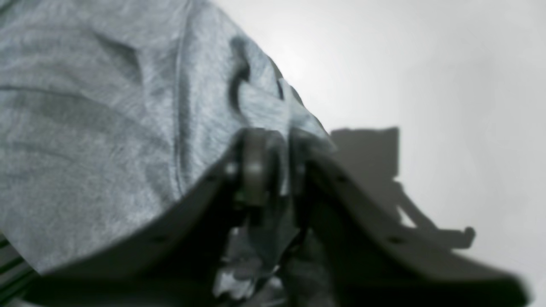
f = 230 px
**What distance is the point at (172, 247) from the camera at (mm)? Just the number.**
53

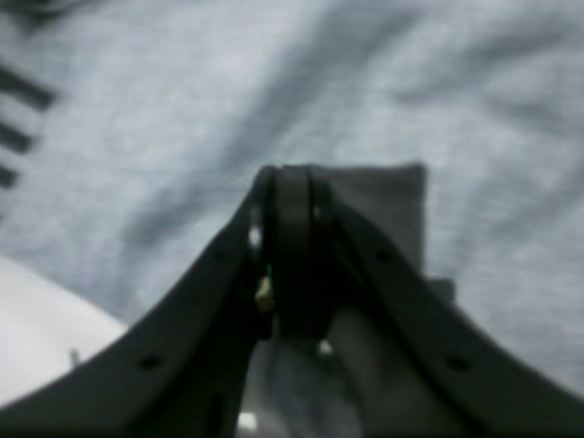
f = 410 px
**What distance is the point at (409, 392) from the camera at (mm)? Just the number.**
64

